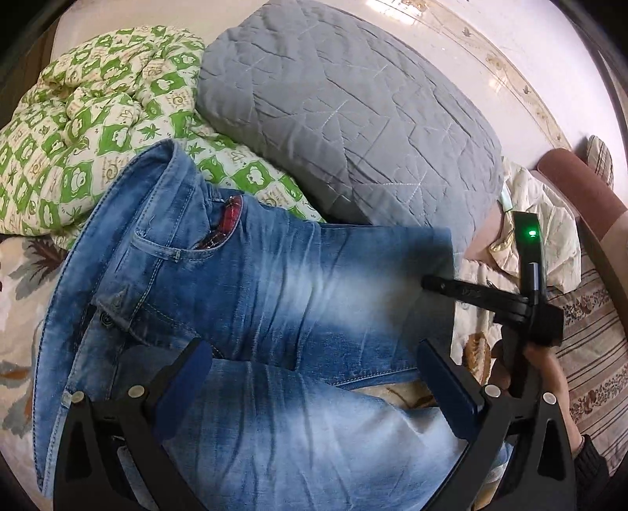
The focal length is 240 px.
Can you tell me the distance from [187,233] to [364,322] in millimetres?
200

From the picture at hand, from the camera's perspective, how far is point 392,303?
0.26 metres

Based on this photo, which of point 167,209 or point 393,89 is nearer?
point 167,209

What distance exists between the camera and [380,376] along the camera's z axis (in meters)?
0.22

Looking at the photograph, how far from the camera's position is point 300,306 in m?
0.24

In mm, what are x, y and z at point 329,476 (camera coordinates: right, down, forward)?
(13, 163, 139)

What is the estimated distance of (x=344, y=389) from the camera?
7.99 inches

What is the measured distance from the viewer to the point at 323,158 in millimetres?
258

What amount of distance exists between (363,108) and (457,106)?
19.7 cm

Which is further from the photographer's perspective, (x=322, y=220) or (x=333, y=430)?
(x=322, y=220)

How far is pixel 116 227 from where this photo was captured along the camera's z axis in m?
0.17

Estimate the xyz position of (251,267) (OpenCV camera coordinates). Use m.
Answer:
(-0.062, -0.002, 0.237)

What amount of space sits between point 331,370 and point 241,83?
0.35 m

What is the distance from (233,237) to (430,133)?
11.79 inches

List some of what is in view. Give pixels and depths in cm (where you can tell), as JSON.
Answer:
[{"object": "green-and-white quilt", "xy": [79, 117]}, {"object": "grey quilted blanket", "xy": [353, 117], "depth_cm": 24.7}, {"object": "brown padded rail", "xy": [580, 188]}]

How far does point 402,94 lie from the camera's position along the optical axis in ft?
0.85

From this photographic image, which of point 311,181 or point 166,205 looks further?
point 311,181

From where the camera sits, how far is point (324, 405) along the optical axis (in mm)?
171
